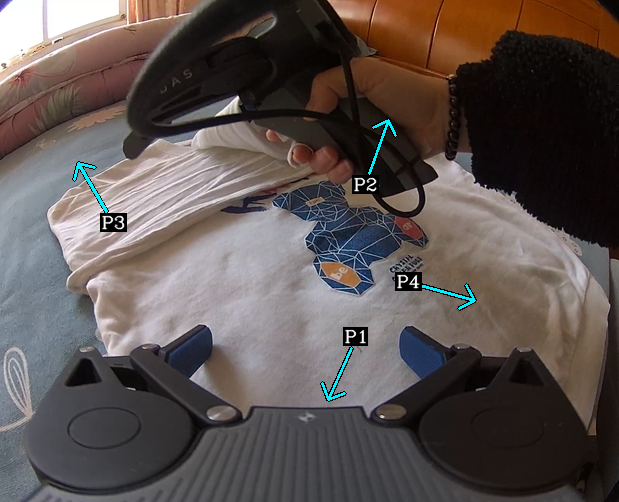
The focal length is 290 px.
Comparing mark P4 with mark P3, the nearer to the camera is mark P4.
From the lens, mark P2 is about 158 mm away.
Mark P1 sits 134 mm from the camera.
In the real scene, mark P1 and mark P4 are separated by 126 mm, point to point.
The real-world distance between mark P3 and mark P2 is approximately 409 mm.
